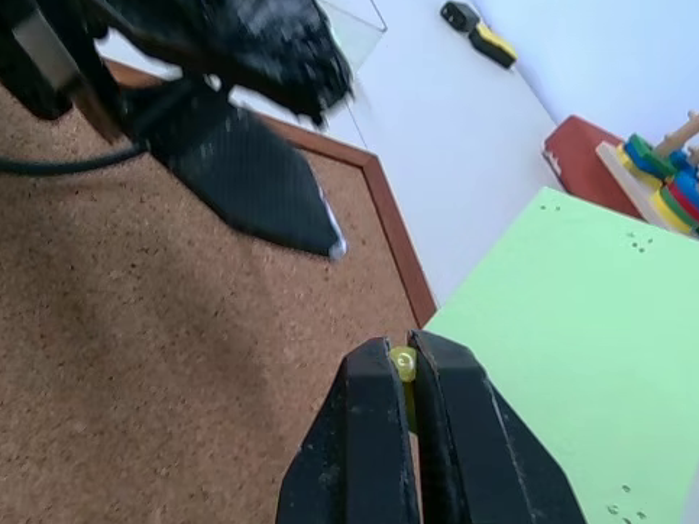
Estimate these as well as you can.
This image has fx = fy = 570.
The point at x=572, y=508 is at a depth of 6.2 cm.
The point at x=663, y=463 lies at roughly 10.6 cm from the camera.
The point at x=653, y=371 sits 12.5 cm from the camera.
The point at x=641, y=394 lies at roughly 11.9 cm from the camera.
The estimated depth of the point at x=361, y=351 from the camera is 9.3 cm.
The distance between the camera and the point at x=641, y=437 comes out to 11.0 cm.
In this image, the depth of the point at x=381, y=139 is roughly 44.0 cm.
